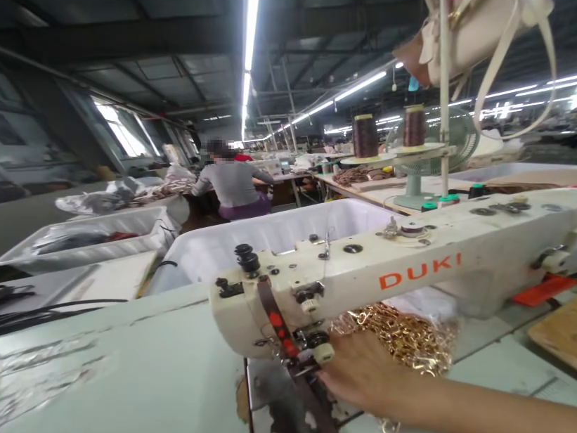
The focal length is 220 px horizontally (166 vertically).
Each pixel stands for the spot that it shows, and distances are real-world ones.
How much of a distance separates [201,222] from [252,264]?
2.242m

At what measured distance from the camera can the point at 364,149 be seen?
457 millimetres

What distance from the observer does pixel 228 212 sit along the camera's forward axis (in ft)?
6.227

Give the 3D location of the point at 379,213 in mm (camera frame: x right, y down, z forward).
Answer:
(476, -19, 1078)

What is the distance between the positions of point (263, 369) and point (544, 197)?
0.529 m

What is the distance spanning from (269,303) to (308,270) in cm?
6.2

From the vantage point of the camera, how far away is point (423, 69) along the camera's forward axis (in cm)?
47.4

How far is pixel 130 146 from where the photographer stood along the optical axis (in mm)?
8594

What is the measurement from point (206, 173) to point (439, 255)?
5.870 ft

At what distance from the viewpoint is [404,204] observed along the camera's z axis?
3.104 feet

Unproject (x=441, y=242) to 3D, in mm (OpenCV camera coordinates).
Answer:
(166, 37, 212)

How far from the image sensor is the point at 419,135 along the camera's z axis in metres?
0.460

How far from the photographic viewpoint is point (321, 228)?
1.276 metres

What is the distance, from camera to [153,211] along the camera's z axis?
1.722m

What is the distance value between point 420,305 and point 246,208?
5.525ft

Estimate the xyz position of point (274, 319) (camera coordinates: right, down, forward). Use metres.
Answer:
(-0.009, 0.096, 0.154)

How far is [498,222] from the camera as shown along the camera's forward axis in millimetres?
229
